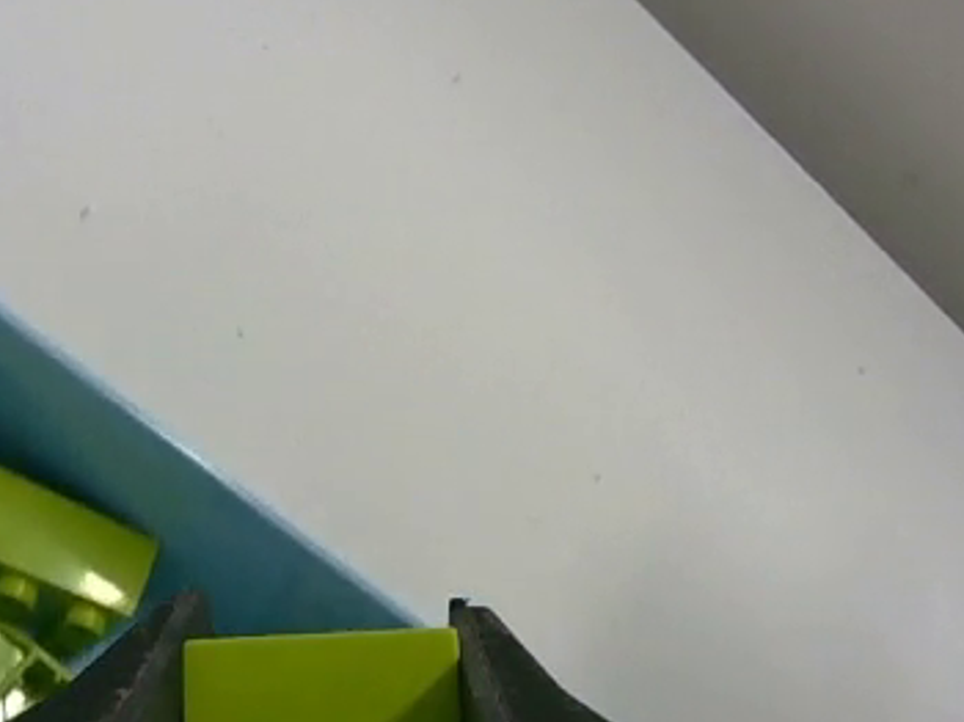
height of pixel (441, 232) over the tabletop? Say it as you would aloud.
Zero centimetres.

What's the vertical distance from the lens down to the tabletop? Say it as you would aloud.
Twenty-five centimetres.

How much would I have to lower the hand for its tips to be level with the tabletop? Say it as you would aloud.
Twelve centimetres.

